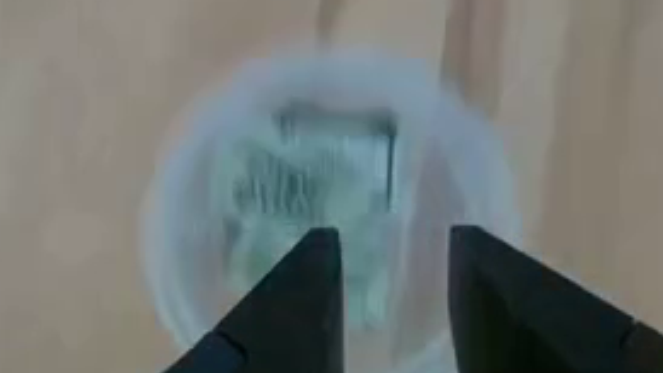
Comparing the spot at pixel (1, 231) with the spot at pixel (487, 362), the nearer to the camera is the spot at pixel (487, 362).
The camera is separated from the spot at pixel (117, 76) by 266 mm.
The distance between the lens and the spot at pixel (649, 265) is 294 mm.
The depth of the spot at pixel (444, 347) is 227 mm.
